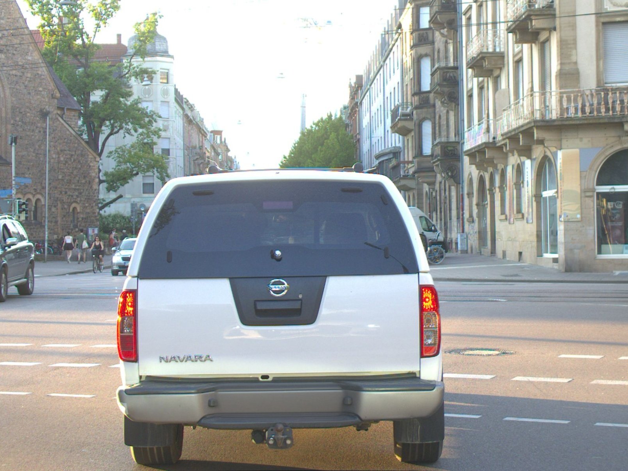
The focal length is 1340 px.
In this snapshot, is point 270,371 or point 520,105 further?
point 520,105

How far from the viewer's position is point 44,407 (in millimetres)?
10826

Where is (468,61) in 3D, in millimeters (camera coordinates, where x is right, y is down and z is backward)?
(7492, -8405, -65244)

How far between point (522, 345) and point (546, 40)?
105 feet

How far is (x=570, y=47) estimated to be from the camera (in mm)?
41942

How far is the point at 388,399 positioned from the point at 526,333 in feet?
33.1

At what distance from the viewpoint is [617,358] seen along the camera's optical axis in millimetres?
13660

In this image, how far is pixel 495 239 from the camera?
60104 mm

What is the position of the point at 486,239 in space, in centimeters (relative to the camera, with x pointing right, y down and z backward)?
(788, 17, -6133)

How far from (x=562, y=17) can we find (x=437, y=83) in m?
34.2

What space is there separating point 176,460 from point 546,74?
132 ft

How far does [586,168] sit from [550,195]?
484 centimetres

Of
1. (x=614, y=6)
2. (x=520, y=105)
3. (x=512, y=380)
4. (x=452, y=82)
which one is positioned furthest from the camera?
(x=452, y=82)

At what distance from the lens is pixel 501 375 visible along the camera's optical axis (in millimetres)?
12486

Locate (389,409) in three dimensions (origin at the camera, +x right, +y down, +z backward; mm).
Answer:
(385, 880, -6839)

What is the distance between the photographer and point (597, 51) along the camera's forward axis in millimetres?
41328

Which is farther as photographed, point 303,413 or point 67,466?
point 67,466

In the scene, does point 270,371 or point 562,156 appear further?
point 562,156

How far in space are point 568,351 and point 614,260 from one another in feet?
89.8

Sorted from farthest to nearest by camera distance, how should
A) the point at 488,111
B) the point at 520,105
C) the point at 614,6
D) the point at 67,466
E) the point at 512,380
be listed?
1. the point at 488,111
2. the point at 520,105
3. the point at 614,6
4. the point at 512,380
5. the point at 67,466

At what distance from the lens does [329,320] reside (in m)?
6.80

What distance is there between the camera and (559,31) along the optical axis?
144 feet

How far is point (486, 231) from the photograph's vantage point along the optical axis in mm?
61543
